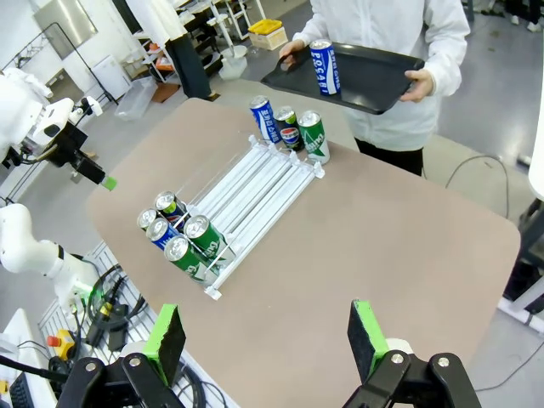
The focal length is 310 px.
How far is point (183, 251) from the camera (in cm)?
53.1
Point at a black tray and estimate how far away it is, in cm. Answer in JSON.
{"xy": [375, 81], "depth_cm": 59.6}
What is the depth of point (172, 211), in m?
0.648
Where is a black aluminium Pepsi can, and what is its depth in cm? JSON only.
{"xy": [286, 116], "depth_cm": 69.6}
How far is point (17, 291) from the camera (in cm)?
225.4
